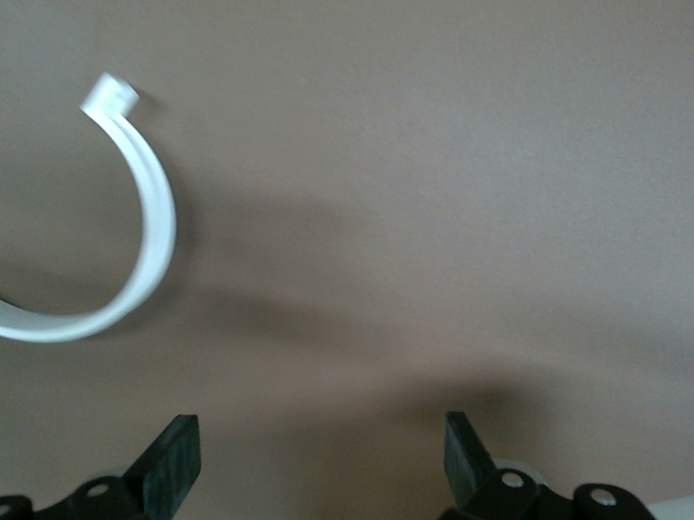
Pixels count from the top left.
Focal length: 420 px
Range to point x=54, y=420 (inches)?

11.8 in.

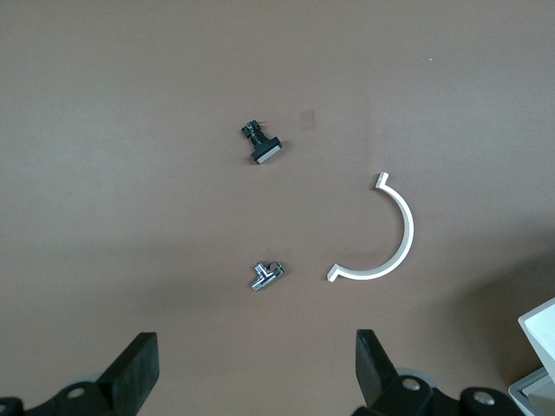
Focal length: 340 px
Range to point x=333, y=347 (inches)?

22.5 in.

